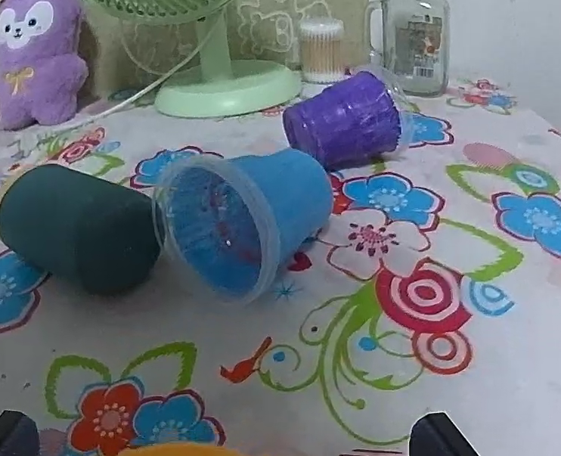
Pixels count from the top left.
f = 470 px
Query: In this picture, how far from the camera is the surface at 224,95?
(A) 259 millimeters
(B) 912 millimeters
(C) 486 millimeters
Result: (C)
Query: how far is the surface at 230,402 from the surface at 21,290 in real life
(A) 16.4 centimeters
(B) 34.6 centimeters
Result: (A)
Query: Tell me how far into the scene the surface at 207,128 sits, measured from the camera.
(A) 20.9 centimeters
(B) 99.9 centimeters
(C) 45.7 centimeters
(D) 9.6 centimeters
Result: (C)
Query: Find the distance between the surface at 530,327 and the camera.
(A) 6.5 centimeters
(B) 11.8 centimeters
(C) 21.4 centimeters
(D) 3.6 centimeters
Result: (C)
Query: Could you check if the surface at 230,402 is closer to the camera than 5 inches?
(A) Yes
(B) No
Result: (B)
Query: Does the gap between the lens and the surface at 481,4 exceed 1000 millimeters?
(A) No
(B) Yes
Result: (A)
